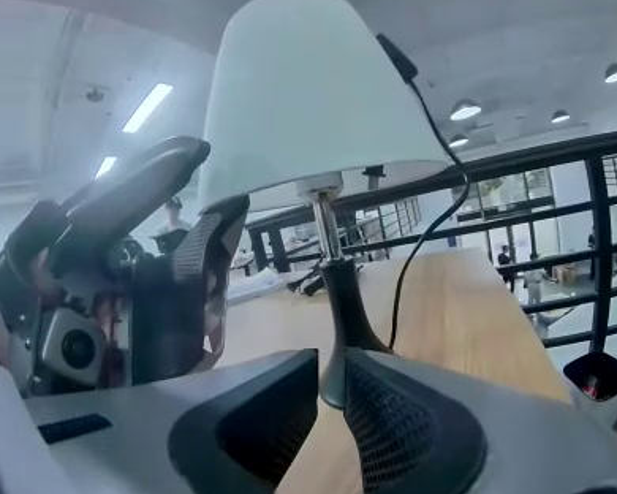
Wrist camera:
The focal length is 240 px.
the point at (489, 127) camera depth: 4.86 m
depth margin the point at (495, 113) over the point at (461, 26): 2.12 m
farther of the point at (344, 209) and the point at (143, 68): the point at (143, 68)
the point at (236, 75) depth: 0.13 m
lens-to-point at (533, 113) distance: 4.04 m
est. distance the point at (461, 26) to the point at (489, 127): 3.53 m
